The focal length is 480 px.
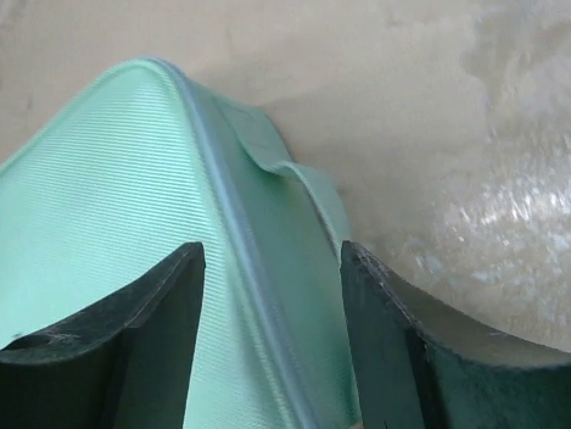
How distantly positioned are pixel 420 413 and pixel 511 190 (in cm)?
17.9

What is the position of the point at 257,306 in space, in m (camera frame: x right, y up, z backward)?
(-0.010, -0.034, -0.178)

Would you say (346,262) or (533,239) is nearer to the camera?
(346,262)

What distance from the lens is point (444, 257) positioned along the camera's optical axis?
235 mm

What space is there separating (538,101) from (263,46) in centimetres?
16.2

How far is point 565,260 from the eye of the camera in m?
0.210

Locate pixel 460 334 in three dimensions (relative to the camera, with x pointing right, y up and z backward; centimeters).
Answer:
(2.9, -2.0, -7.9)

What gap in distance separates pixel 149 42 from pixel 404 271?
0.819 feet

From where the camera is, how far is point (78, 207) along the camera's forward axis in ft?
0.764

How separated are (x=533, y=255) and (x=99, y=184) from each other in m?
0.203

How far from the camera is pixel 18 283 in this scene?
9.97 inches

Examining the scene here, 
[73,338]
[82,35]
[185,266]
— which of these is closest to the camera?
[73,338]

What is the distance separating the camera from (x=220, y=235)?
0.614 feet

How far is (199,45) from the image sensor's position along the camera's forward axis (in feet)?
1.068

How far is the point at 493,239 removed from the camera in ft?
0.740

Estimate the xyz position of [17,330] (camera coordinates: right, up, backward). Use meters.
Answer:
(-0.141, -0.061, -0.249)

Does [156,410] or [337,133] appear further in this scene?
[337,133]

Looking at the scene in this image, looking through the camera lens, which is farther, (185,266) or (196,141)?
(196,141)

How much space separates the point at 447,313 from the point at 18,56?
0.476 m

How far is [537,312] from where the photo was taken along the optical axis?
214 mm

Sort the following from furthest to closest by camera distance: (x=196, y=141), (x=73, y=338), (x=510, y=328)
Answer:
(x=510, y=328) > (x=196, y=141) > (x=73, y=338)

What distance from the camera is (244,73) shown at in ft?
1.000
